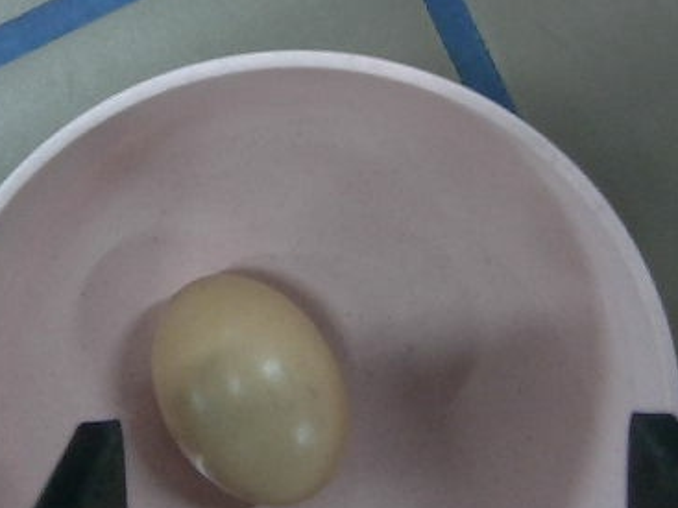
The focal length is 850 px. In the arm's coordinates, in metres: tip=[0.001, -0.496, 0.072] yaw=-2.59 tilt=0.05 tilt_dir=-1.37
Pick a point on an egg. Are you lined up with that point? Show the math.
Egg: pixel (252, 399)
Spot straight below the gripper: (347, 338)
Offset right in the picture ≈ -0.024 m
Offset up in the picture ≈ -0.004 m
Picture right, in the arm's axes = (cos(yaw), sin(yaw)) = (cos(-2.59), sin(-2.59)) = (-0.852, -0.524)
Picture up, in the arm's axes = (-sin(yaw), cos(yaw)) = (0.524, -0.852)
Move = offset right × picture right + offset up × picture up = -0.024 × (-0.852, -0.524) + (-0.004) × (0.524, -0.852) = (0.018, 0.016) m
Goal = tip + move = (0.001, -0.496) + (0.018, 0.016) = (0.019, -0.480) m
Distance to move = √(0.018² + 0.016²) = 0.024 m
Lined up (within 0.02 m)? 0.024 ≥ 0.02, so no
